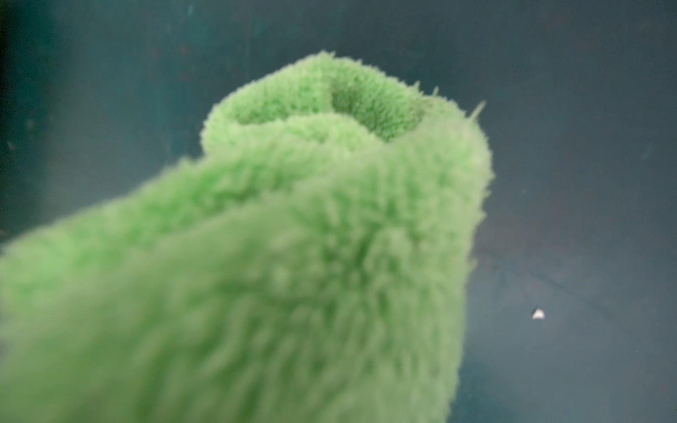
**Question:** Is the separation between the spot at pixel (471, 329) and the camera under 20 centimeters?
a: No
b: Yes
**Answer:** b

**Question:** the depth at the spot at pixel (103, 170)?
a: 9 centimeters
b: 14 centimeters
**Answer:** a

**Question:** what is distance of the spot at pixel (464, 333) to the camera
a: 19 centimeters
b: 10 centimeters
**Answer:** b

**Question:** Tell me the distance between the camera and the spot at pixel (528, 55).
a: 16 centimeters
b: 7 centimeters
c: 3 centimeters
**Answer:** b

**Question:** Less than 10 centimeters from the camera: is that where the spot at pixel (412, 81) is?
a: No
b: Yes
**Answer:** b

**Question:** how far away is the spot at pixel (412, 81) from the spot at pixel (528, 55)
a: 1 centimeter
b: 4 centimeters
c: 7 centimeters
d: 2 centimeters
**Answer:** b

